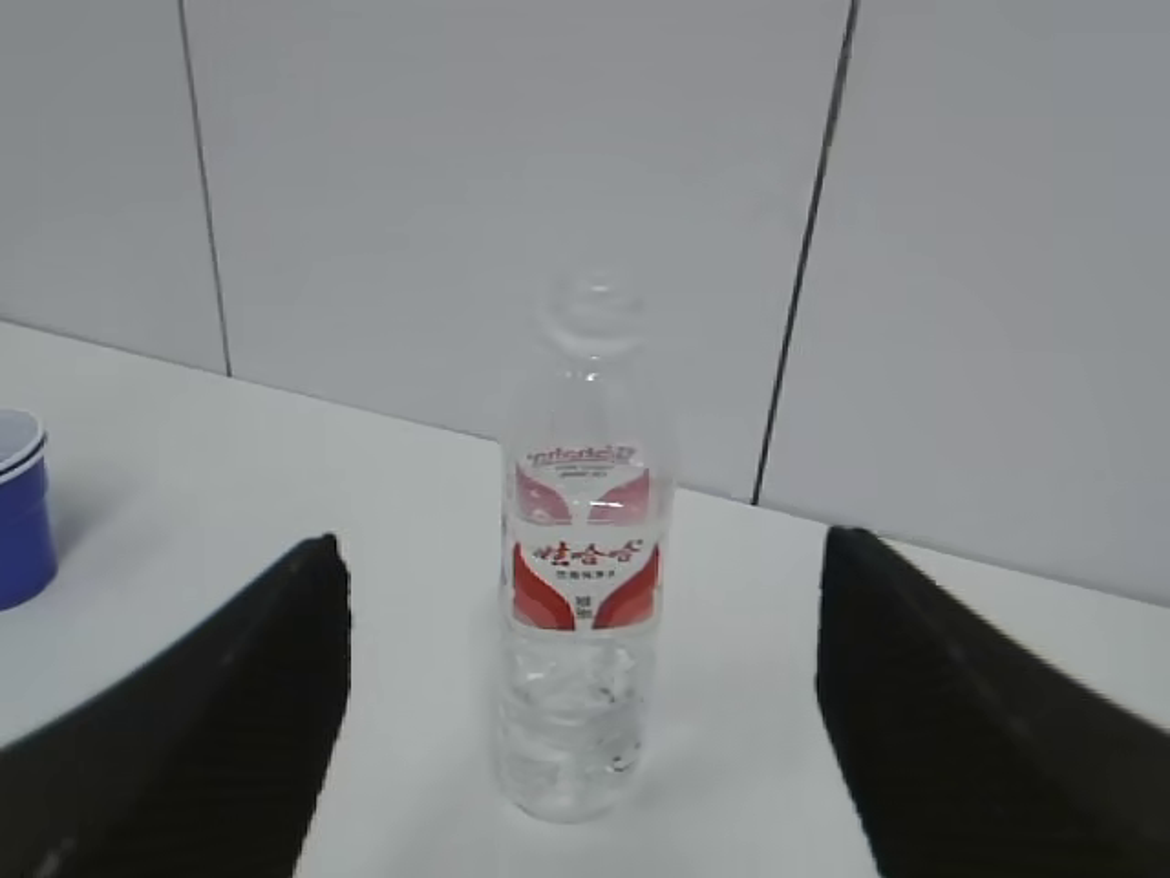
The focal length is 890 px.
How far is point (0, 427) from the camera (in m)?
0.463
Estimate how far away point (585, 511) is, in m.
0.289
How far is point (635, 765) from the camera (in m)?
0.379
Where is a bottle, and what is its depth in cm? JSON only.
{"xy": [580, 639], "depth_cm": 31.6}
